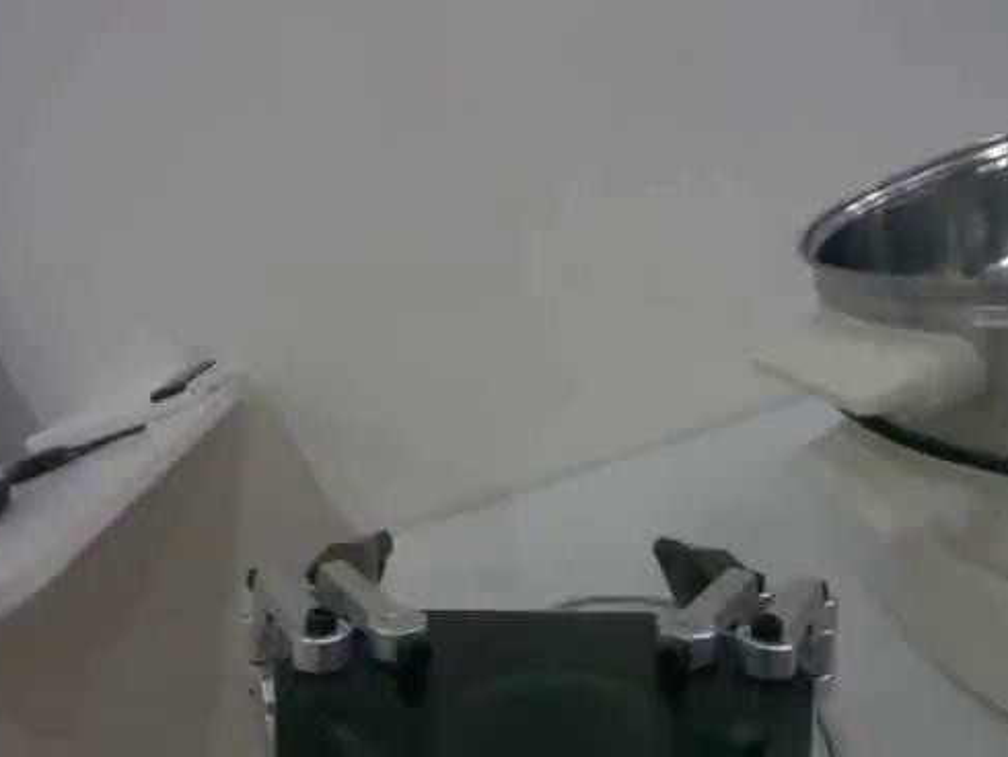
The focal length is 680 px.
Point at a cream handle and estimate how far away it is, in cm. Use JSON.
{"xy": [881, 369], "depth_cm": 24.4}
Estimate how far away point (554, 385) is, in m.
0.65
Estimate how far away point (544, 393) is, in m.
0.65
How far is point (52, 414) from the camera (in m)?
0.66
